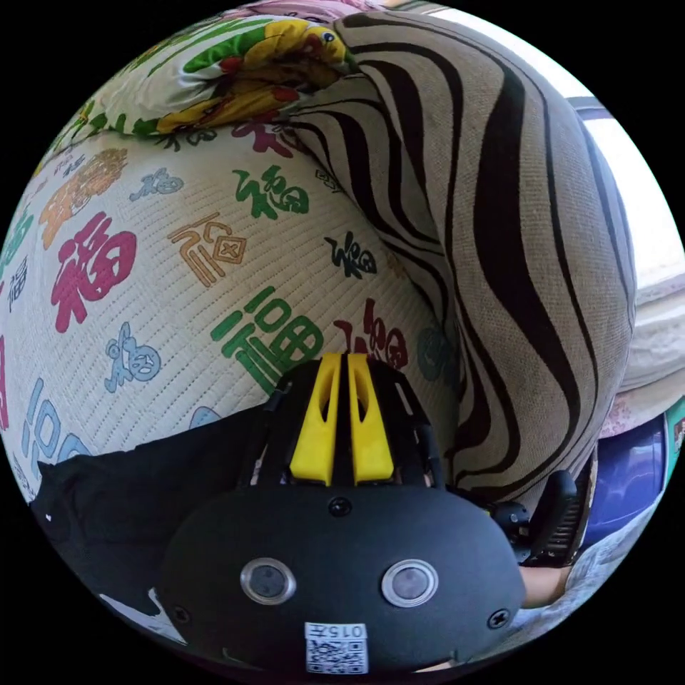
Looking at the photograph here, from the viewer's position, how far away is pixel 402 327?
277 mm

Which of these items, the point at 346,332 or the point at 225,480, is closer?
the point at 225,480

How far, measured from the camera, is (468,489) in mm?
223

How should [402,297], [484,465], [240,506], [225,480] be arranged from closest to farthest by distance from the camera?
[240,506] < [225,480] < [484,465] < [402,297]

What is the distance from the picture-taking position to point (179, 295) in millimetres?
130

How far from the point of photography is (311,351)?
192mm

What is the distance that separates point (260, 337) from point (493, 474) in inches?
11.44

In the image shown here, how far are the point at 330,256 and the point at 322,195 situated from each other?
113 mm

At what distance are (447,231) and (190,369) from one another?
0.229 meters

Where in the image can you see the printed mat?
(165, 300)

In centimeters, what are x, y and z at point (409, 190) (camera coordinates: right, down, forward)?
(8.2, -20.3, 20.4)

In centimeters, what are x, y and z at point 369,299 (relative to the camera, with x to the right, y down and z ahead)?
(3.2, -6.3, 25.2)

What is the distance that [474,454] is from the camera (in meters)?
0.207

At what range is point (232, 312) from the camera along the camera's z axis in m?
0.156

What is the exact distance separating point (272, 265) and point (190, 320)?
0.096 metres

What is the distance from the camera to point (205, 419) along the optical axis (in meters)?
0.125

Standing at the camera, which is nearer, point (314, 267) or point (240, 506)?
point (240, 506)

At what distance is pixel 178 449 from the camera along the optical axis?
0.106 meters
